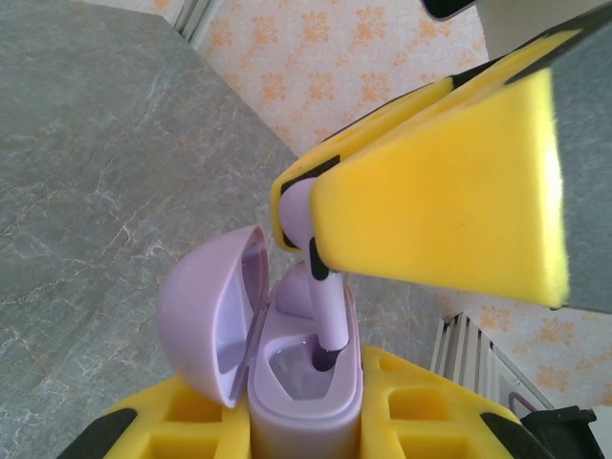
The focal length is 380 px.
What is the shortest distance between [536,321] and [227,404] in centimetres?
70.5

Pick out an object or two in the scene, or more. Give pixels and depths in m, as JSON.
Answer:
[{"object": "charging case", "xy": [309, 402], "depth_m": 0.060}]

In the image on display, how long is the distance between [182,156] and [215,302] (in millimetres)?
426

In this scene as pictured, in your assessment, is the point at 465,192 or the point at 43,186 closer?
the point at 465,192

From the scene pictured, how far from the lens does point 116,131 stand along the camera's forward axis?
41.0 centimetres

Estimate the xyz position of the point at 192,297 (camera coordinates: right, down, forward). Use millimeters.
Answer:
(-19, 12, 64)

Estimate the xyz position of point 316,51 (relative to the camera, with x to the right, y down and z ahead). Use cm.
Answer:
(2.5, -30.1, 62.9)

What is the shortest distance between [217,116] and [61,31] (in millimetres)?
212

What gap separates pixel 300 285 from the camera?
0.081 metres

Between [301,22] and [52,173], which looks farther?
[301,22]

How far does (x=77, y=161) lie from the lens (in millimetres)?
355

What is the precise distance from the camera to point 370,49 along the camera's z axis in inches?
23.25

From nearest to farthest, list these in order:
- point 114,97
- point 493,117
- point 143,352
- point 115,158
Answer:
point 493,117
point 143,352
point 115,158
point 114,97

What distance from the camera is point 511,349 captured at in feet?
2.157

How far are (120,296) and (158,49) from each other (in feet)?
1.452

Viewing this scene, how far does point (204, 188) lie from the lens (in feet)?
1.458

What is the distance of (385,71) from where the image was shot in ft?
1.943

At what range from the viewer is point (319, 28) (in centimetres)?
61.4
